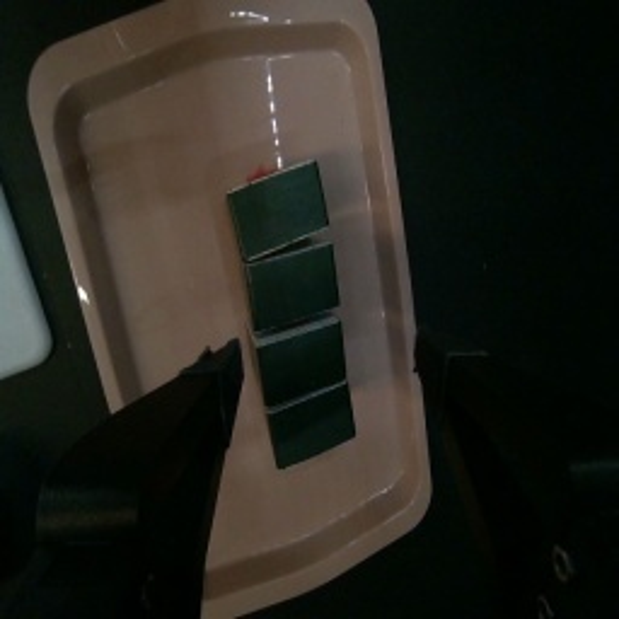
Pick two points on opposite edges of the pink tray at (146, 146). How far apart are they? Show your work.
Physical size ≈ 15.5 cm
Edge pixels: (92, 338), (405, 255)
Size in the image = sqrt((405 - 92)^2 + (338 - 255)^2) = 324 px
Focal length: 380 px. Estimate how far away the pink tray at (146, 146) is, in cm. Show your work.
Distance = focal length * physical size / size in the image = 380 * 15.5 / 324 = 18.2 cm
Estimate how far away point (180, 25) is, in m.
0.161
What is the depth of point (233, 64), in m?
0.173
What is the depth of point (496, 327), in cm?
22.5
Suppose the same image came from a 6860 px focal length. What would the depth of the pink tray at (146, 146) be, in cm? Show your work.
Distance = focal length * physical size / size in the image = 6860 * 15.5 / 324 = 328.2 cm
